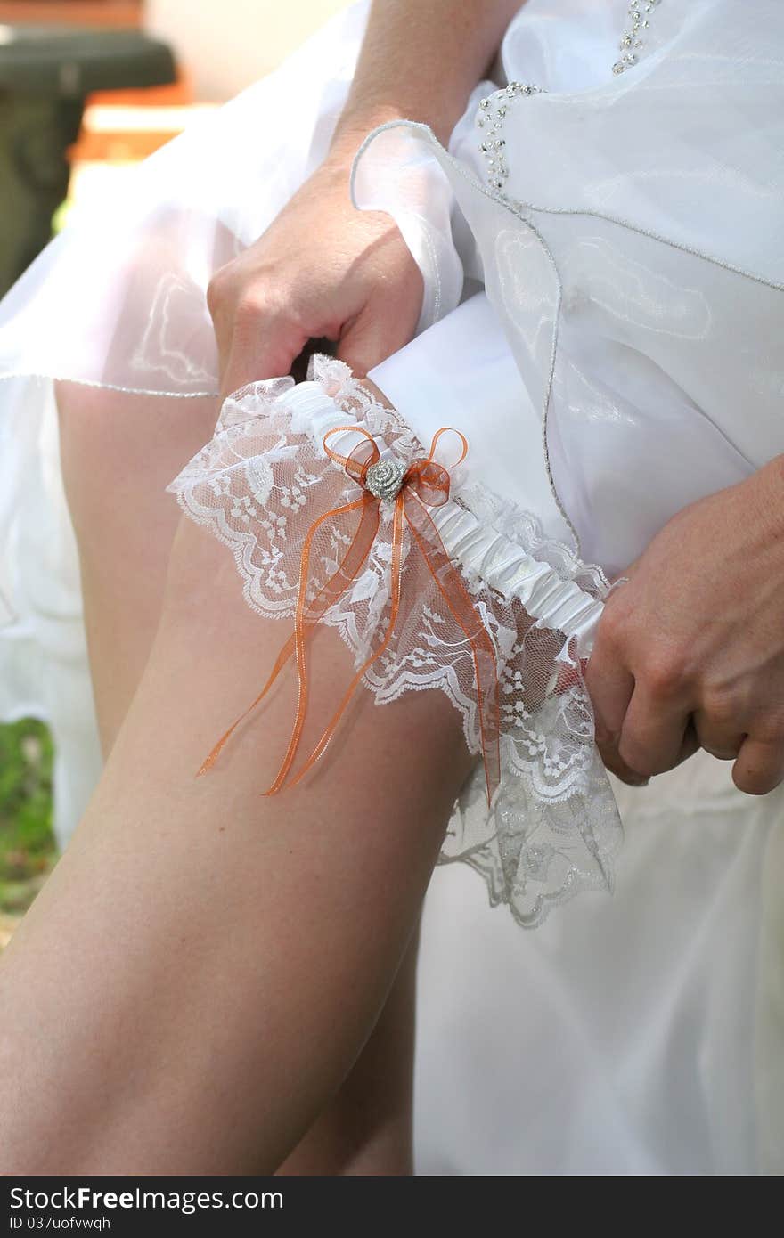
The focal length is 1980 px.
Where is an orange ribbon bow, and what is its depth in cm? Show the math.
Location: (438, 564)
Edges: (294, 783), (442, 426)
Size in pixels = √((442 − 294)² + (783 − 426)²) = 386 px
Real size ≈ 14.4 cm
Depth = focal length × real size / size in pixels = 1980 × 14.4 / 386 = 73.9 cm
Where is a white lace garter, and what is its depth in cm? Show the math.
Location: (425, 632)
Edges: (251, 385), (608, 885)
Size in pixels = √((608 − 251)² + (885 − 385)²) = 614 px
Real size ≈ 23.1 cm
Depth = focal length × real size / size in pixels = 1980 × 23.1 / 614 = 74.5 cm
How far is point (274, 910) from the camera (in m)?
0.710
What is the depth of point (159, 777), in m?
0.724
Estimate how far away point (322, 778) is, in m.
0.718
